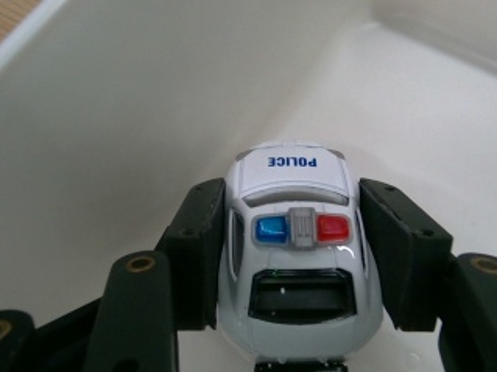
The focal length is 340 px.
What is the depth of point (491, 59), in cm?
14.1
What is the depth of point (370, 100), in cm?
14.4
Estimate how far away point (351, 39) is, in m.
0.151
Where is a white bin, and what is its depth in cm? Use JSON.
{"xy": [111, 108], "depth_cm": 7.4}
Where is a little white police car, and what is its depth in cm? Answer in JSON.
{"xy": [301, 307], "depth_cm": 7.5}
